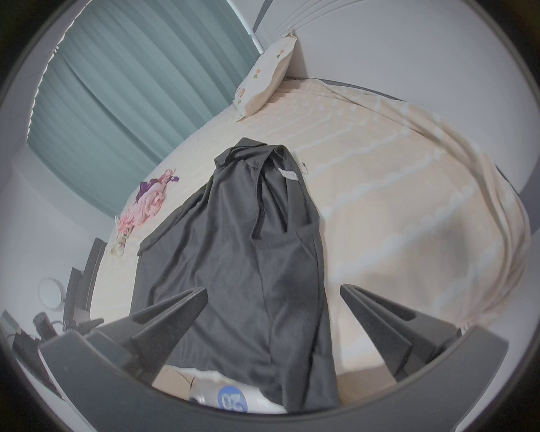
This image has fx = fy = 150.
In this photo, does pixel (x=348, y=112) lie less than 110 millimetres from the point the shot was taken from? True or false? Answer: False
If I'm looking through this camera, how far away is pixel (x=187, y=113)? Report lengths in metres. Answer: 1.17 metres
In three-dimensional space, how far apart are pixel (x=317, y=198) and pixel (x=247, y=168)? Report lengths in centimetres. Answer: 17 centimetres
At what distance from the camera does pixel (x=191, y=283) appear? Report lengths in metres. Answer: 0.22 metres
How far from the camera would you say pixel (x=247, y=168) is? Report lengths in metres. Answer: 0.30 metres
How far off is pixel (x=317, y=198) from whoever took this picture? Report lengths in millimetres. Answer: 201 millimetres
